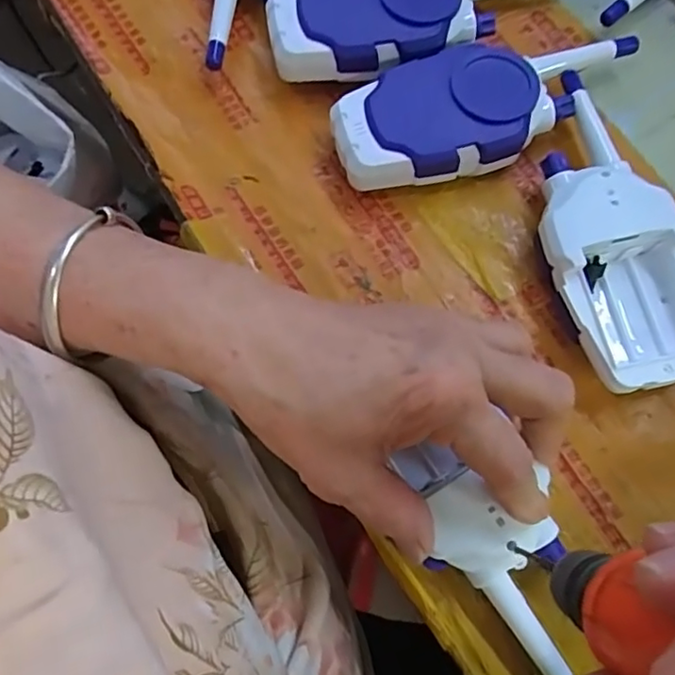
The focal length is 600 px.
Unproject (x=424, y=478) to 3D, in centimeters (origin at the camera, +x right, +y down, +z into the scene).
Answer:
(3.9, 6.3, 27.0)

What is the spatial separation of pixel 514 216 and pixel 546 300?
0.049m

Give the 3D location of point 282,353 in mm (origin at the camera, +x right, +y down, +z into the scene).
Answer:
(-19, 6, 204)

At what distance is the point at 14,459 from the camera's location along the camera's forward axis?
0.169 meters

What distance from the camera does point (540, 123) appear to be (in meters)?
0.308

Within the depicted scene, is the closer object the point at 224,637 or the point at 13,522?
the point at 13,522

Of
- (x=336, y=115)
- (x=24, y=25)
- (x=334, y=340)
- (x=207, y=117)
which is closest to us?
(x=334, y=340)

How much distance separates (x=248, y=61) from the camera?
358 millimetres

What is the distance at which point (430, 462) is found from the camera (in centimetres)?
27.2

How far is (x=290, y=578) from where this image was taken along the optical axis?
0.293m

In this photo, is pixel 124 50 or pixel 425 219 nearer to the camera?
pixel 425 219

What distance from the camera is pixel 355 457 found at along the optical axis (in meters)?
0.210

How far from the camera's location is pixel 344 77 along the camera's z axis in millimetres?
331

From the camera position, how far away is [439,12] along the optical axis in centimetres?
31.8

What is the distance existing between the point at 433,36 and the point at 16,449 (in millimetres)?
279

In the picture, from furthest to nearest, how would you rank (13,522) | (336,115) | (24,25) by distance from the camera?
(24,25) > (336,115) > (13,522)

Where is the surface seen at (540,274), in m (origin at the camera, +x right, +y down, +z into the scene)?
(0.105, -0.032, 0.312)

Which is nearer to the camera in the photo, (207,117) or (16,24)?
(207,117)

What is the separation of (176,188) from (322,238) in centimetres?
8.3

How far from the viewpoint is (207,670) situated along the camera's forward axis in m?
0.206

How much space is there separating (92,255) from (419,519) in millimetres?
161

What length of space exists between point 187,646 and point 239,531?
0.228 feet

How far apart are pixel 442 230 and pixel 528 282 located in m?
0.052
